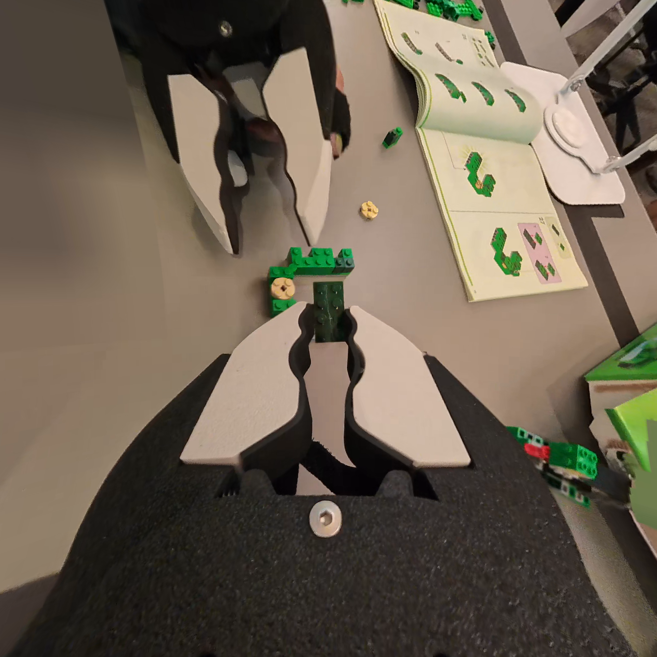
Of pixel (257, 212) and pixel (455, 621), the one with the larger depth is pixel (257, 212).
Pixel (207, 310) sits 185 millimetres from the camera.
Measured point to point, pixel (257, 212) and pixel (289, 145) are 74 millimetres apart.
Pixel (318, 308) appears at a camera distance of 143 millimetres.
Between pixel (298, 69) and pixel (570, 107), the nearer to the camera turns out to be pixel (298, 69).
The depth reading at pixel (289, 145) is 149 millimetres.
